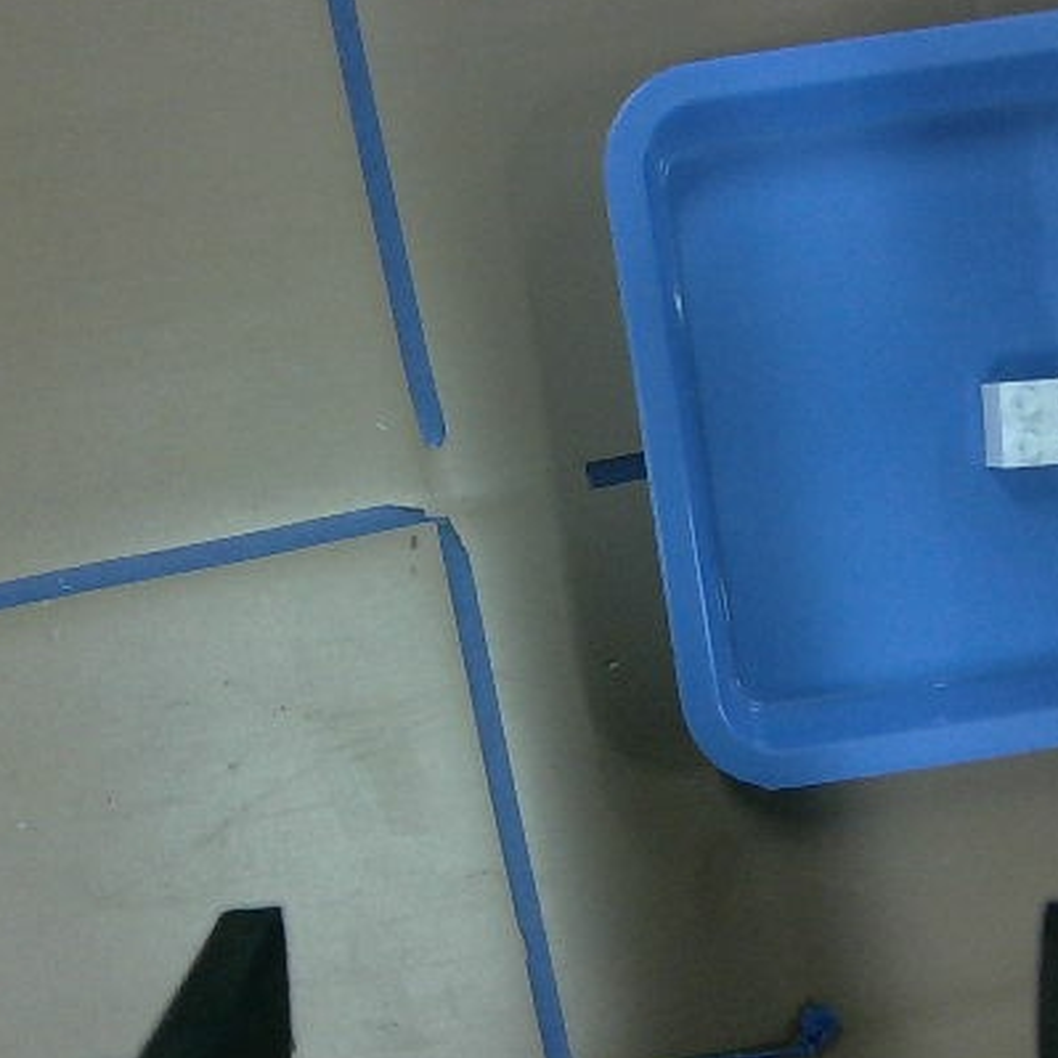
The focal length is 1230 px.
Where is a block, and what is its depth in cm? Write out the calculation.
Pixel: (1035, 417)
Edge pixels: (1031, 379), (1037, 464)
Apparent size = sqrt((1037 - 1031)^2 + (464 - 379)^2) = 85 px
Actual size: about 3.2 cm
Depth = focal length * actual size / apparent size = 1230 * 3.2 / 85 = 46.3 cm
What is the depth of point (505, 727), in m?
0.48
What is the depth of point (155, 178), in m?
0.47
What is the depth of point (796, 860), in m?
0.49
